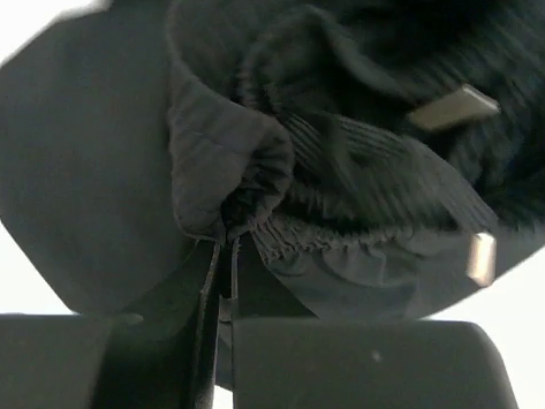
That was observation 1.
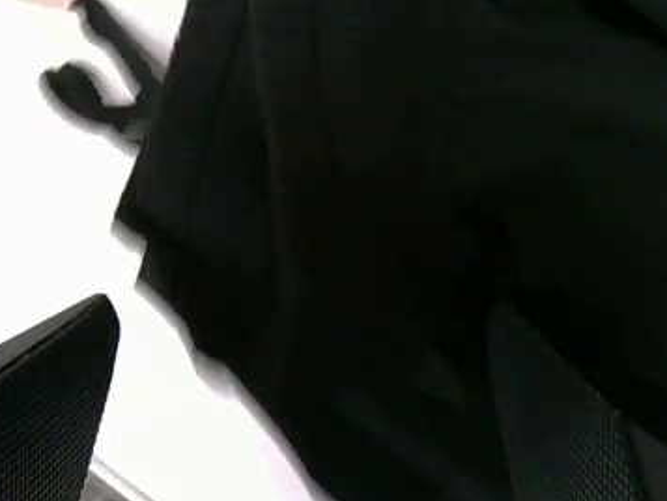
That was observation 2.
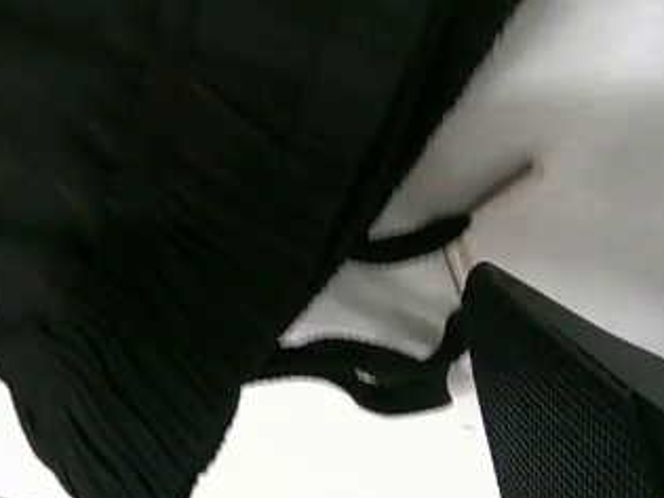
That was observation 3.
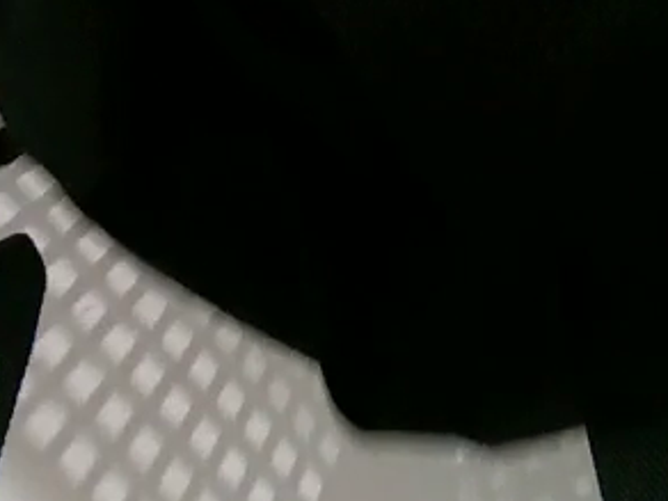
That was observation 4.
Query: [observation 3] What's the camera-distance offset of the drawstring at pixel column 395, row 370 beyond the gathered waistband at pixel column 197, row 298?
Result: I'd say 43 millimetres.
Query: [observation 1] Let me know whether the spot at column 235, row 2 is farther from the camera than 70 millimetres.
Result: Yes
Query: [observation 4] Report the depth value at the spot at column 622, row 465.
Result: It's 117 millimetres away.
